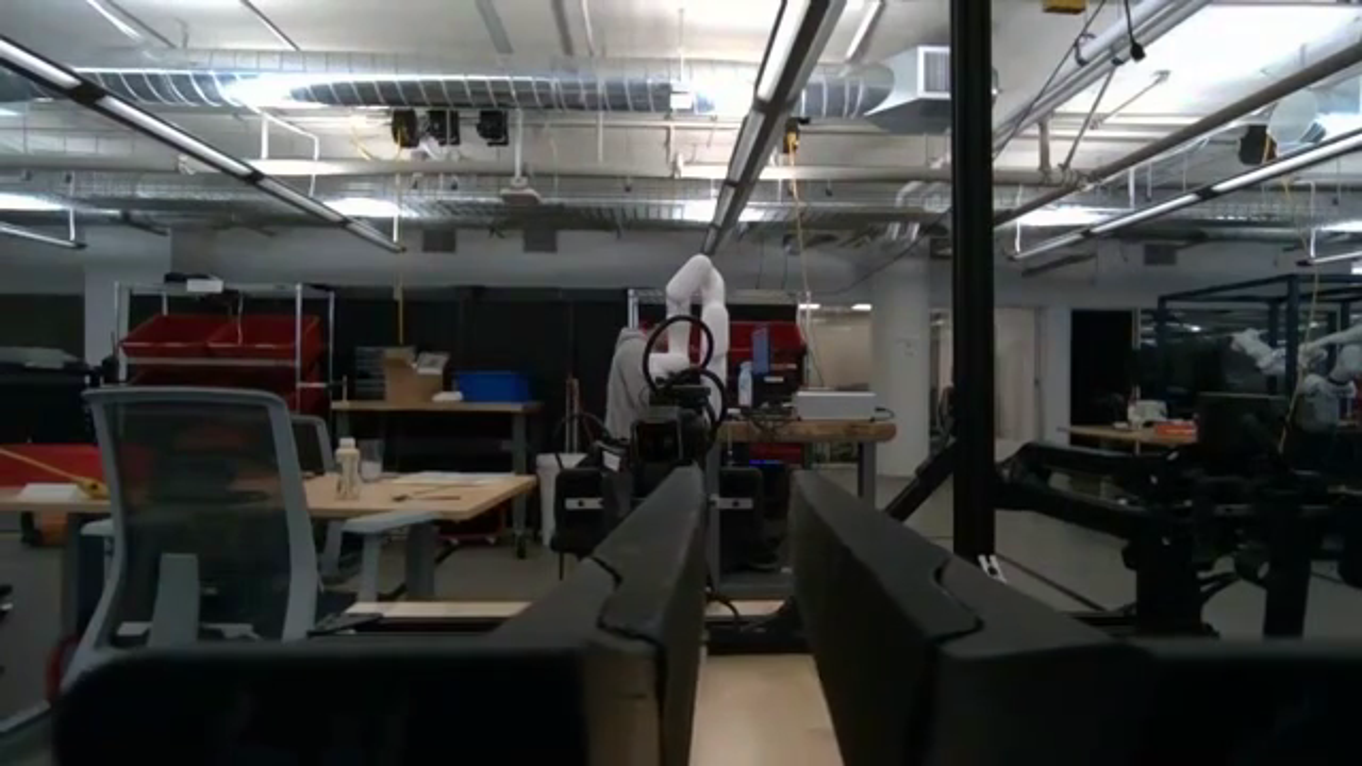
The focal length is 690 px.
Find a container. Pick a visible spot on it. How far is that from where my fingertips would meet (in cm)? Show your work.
Where the fingertips would meet: at (749, 509), depth ≈ 11.0 cm
Container: at (490, 386), depth ≈ 419.1 cm
Ahead = object depth - fingertip depth = 419.1 - 11.0 = 408.1 cm
Right of the fingertips ≈ -119.8 cm
Down from the fingertips ≈ -3.8 cm
Distance = sqrt(ahead^2 + right^2 + down^2) = sqrt(408.1^2 + (-119.8)^2 + (-3.8)^2) = 425.3 cm
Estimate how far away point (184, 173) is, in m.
4.445
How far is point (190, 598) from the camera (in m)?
1.504
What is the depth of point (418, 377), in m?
4.252
